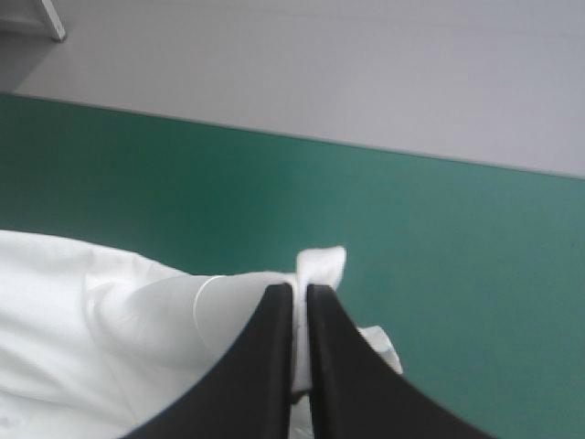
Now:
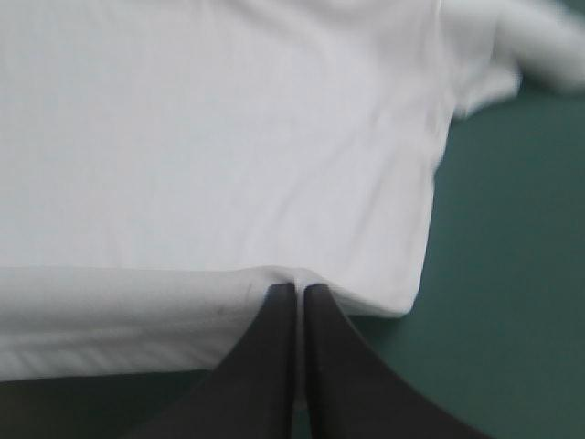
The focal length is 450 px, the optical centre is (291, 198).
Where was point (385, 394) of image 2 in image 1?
on the gripper
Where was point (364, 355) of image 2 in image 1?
on the gripper
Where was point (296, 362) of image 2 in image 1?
on the gripper
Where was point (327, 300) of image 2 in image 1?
on the gripper
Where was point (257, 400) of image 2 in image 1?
on the gripper
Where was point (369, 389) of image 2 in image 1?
on the gripper
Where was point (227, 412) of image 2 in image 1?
on the gripper
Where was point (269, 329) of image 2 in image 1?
on the gripper
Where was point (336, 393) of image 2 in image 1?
on the gripper
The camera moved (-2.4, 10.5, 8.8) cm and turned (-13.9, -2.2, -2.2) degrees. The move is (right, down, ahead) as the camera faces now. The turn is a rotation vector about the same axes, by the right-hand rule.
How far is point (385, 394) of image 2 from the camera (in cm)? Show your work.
Match in image 1: it moves with the camera, so can't triangulate
Depth by eye ≈ 7.0 cm
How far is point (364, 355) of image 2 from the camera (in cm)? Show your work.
Match in image 1: it moves with the camera, so can't triangulate
Depth by eye ≈ 8.4 cm
